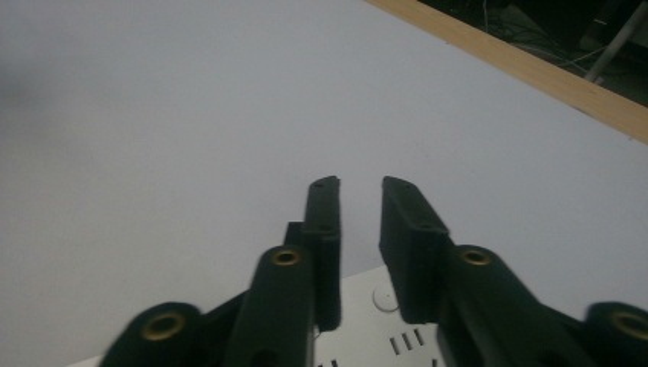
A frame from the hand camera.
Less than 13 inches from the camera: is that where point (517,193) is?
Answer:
Yes.
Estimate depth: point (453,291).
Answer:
Seen from the camera, point (453,291) lies at a depth of 66 millimeters.
